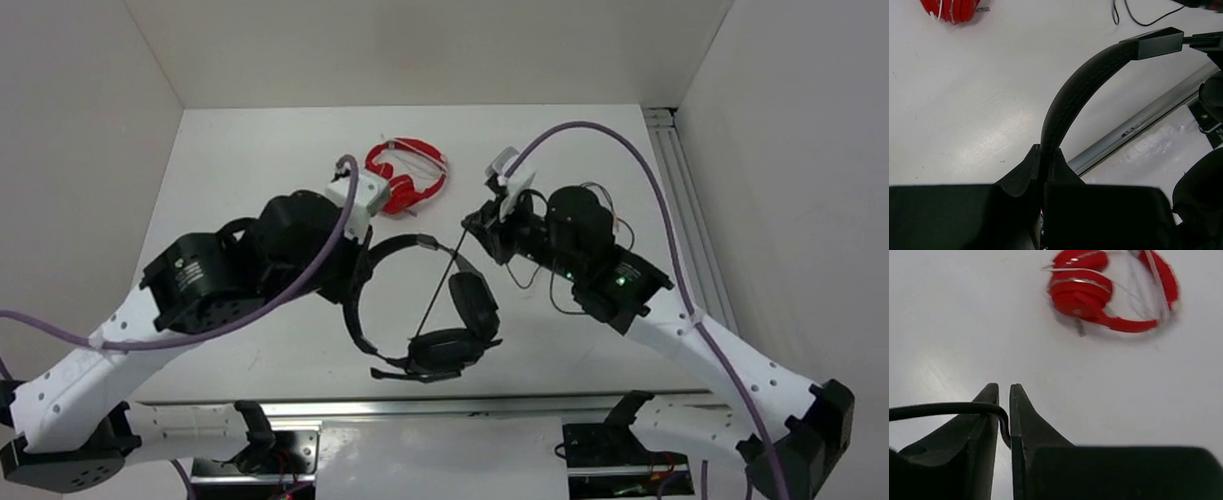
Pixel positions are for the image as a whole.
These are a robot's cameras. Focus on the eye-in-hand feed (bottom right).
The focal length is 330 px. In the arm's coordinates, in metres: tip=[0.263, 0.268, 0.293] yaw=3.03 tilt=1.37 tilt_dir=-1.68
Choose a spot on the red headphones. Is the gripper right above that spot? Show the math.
Red headphones: at (1108, 293)
Spot straight below the gripper: (1010, 475)
Error right in the picture ≈ 0.132 m
Error up in the picture ≈ 0.228 m
Picture right, in the arm's axes = (cos(yaw), sin(yaw)) = (cos(3.03), sin(3.03)) = (-0.994, 0.111)
Picture up, in the arm's axes = (-sin(yaw), cos(yaw)) = (-0.111, -0.994)
Move = error right × picture right + error up × picture up = 0.132 × (-0.994, 0.111) + 0.228 × (-0.111, -0.994) = (-0.157, -0.212) m
Target = tip + move = (0.263, 0.268) + (-0.157, -0.212) = (0.106, 0.056) m
Distance to move = √((-0.157)² + (-0.212)²) = 0.264 m
Lined up (within 0.02 m)? 0.264 ≥ 0.02, so no
